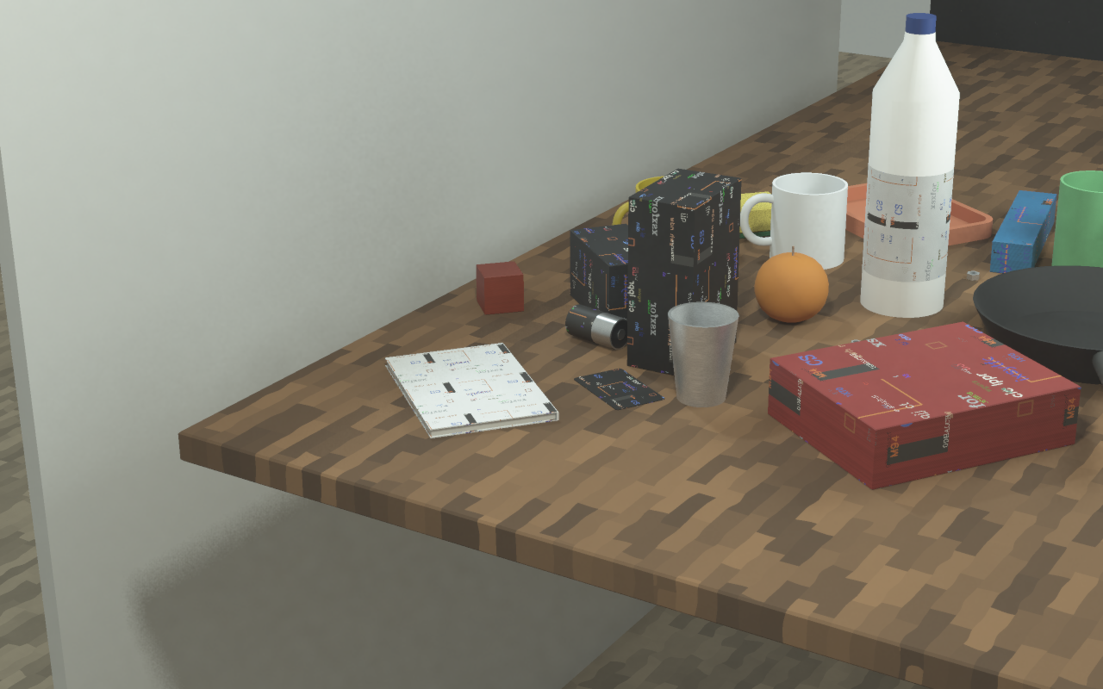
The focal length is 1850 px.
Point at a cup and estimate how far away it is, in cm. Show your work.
Location: (702, 351)
Endpoints: (703, 302), (703, 406)
Apparent size = 406 - 302 = 104 px
Actual size ≈ 10.1 cm
Depth = focal length · actual size / apparent size = 1850 · 10.1 / 104 = 179.7 cm
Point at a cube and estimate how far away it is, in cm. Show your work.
Location: (500, 288)
Endpoints: (498, 263), (502, 313)
Apparent size = √((502 - 498)² + (313 - 263)²) = 50 px
Actual size ≈ 5.3 cm
Depth = focal length · actual size / apparent size = 1850 · 5.3 / 50 = 196.1 cm
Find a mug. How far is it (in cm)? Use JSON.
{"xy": [804, 217], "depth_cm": 207.0}
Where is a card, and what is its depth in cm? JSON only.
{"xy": [619, 388], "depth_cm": 178.4}
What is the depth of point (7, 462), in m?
3.604
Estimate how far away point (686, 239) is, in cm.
175.5
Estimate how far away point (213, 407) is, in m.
2.018
